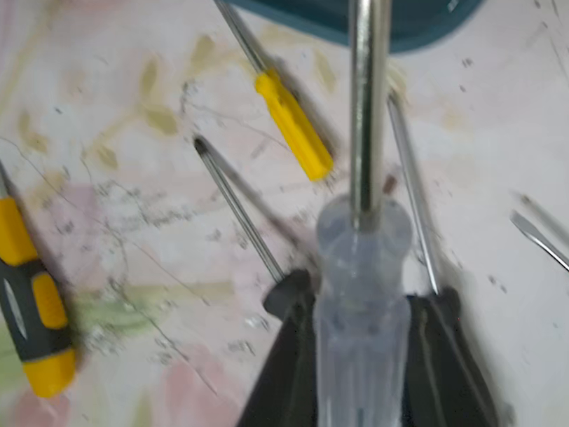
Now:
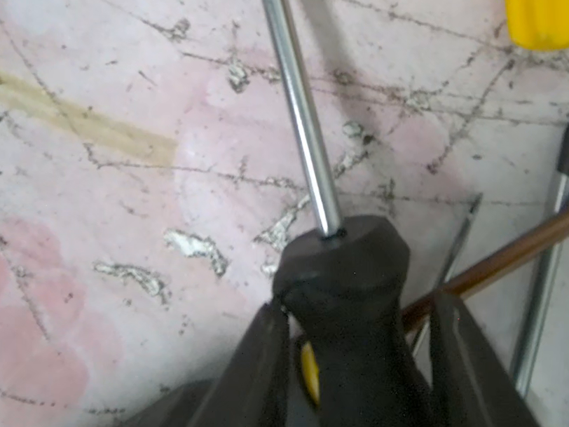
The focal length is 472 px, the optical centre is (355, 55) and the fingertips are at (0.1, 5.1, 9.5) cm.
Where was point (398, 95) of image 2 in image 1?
[297, 218]
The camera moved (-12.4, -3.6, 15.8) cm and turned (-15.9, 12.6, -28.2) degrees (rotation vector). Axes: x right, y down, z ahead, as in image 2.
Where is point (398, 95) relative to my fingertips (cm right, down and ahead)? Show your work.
Same point in image 1: (297, 218)
Lens distortion: small
Without the rotation = (297, 218) rotated by (15.9, -12.6, 28.2) degrees = (154, 19)
Shift in x = 154 - 398 = -244 px
Pixels from centre = 154 - 355 = -201 px
Depth = (focal length * move right - pixels from centre * move ahead) / shift = (472 * (-12.4) - (-201) * 15.8) / (-244) = (-5852.8 - (-3175.8)) / (-244) = -2677 / (-244) = 11.0 cm
Right of the camera = (x - centre x) * depth / focal length = (398 - 355) * 11.0 / 472 = 1.0 cm
Down from the camera = (y - centre y) * depth / focal length = (95 - 55) * 11.0 / 472 = 0.9 cm
From the fingertips = (right, down, depth) - fingertips = (1.0, 0.9, 11.0) - (0.1, 5.1, 9.5) = (0.9, -4.2, 1.5) cm
Would closing now pinch that exact spot? no
